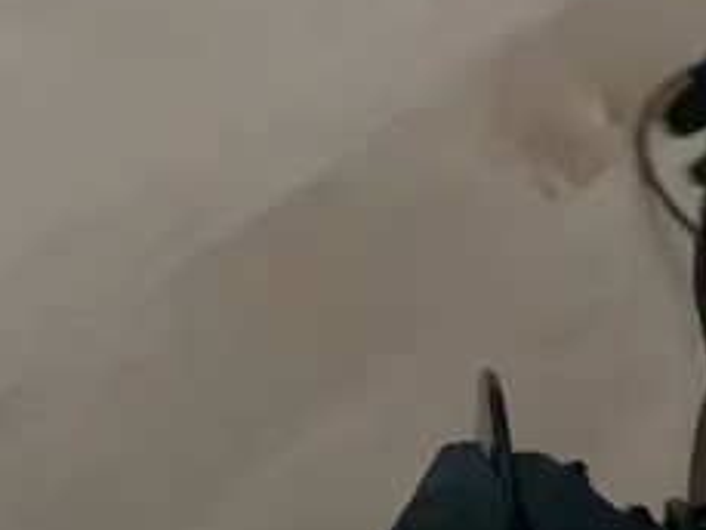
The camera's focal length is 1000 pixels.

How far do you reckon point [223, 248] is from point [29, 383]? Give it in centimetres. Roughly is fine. 5 centimeters.
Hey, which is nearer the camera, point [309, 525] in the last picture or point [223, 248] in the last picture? Point [309, 525] in the last picture.
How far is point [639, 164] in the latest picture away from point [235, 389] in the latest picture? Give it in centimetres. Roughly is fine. 12 centimeters.
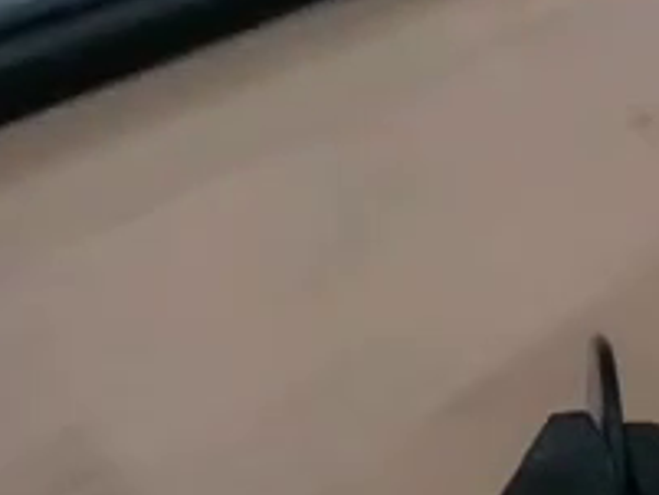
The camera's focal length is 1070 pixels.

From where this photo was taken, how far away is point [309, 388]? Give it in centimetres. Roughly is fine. 25 centimeters.
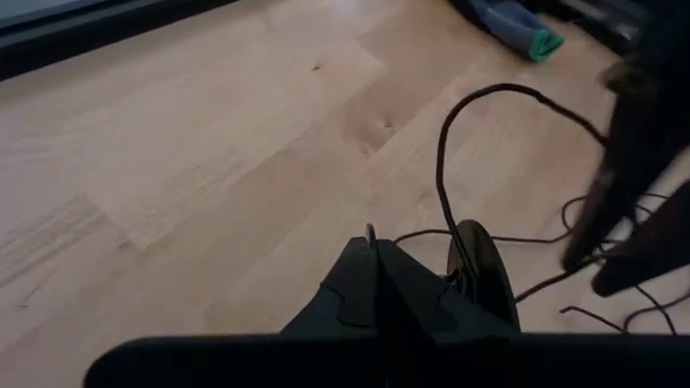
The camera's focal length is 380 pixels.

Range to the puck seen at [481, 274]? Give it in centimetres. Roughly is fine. 13 centimeters.
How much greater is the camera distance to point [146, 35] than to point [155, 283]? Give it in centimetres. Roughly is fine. 8 centimeters.
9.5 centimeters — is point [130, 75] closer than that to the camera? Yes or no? No.
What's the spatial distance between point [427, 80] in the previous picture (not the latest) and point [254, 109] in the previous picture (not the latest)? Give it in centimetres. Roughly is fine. 5 centimeters.
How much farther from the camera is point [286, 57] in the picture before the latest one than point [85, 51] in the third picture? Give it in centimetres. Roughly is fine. 9 centimeters.
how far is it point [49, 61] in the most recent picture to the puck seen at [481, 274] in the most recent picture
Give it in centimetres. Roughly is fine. 26 centimeters.
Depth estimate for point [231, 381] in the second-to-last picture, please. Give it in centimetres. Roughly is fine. 25 centimeters.
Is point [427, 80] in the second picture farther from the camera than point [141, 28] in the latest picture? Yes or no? Yes.
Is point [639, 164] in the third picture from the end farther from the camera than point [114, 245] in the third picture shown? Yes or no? Yes.
